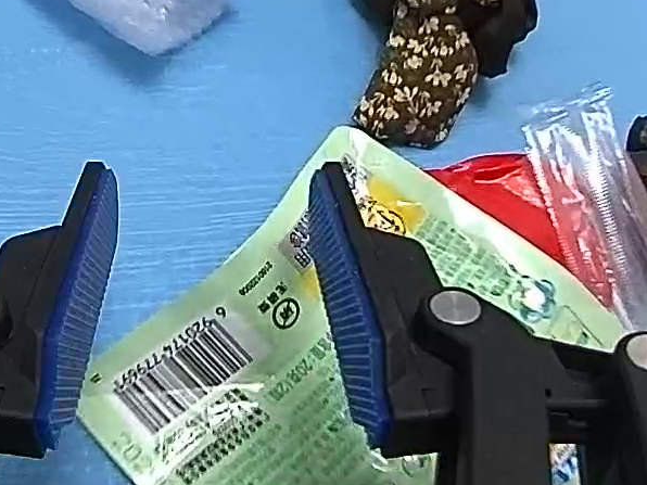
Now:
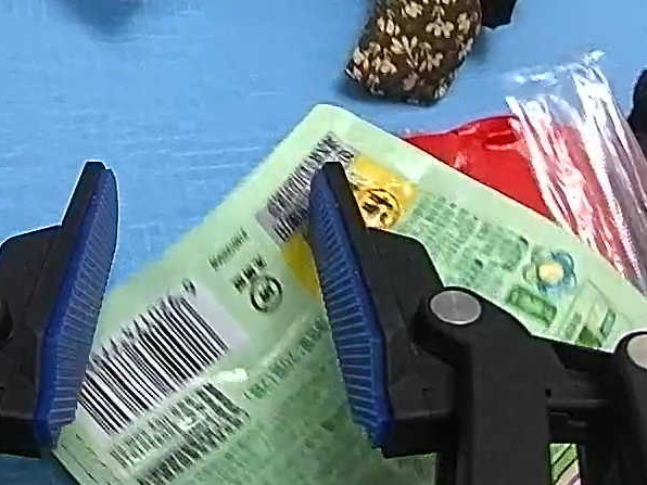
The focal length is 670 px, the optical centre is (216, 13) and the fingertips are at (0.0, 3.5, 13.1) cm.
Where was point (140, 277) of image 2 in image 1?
[177, 303]
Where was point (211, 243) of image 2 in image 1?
[239, 273]
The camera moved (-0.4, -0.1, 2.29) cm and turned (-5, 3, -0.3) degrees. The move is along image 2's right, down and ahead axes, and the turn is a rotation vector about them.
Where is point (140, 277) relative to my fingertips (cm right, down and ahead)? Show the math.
Same point in image 1: (177, 303)
Lens distortion: too large to triangulate
Depth by eye ≈ 11.8 cm
Right of the camera ≈ -1.4 cm
Down from the camera ≈ 4.9 cm
From the fingertips = (right, down, depth) - fingertips = (-1.4, 4.9, 11.8) - (0.0, 3.5, 13.1) = (-1.4, 1.4, -1.3) cm
Between the fingers? maybe
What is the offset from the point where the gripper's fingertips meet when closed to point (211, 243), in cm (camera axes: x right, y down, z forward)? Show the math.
Same point in image 1: (239, 273)
Lens distortion: too large to triangulate
Depth by eye ≈ 12.2 cm
Right of the camera ≈ -0.1 cm
Down from the camera ≈ 4.4 cm
From the fingertips = (right, down, depth) - fingertips = (-0.1, 4.4, 12.2) - (0.0, 3.5, 13.1) = (-0.1, 0.9, -0.9) cm
Between the fingers? yes
